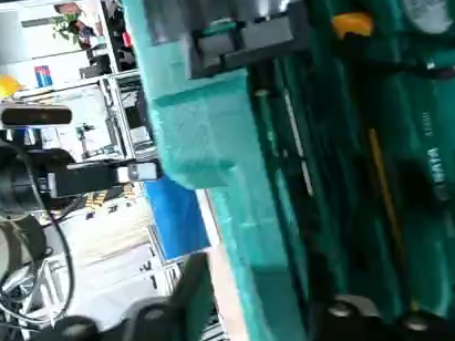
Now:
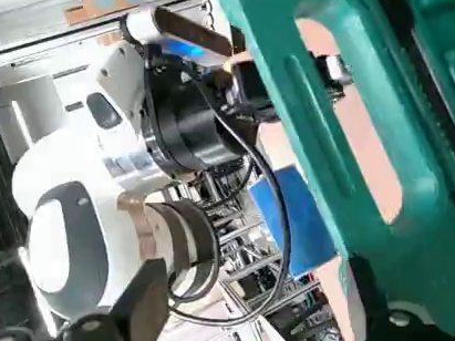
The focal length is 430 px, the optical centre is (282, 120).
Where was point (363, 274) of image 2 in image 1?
on the gripper
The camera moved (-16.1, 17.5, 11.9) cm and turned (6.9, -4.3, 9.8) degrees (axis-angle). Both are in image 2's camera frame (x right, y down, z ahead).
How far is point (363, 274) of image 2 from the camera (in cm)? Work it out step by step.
Match in image 1: it moves with the camera, so can't triangulate
Estimated depth ≈ 12.9 cm
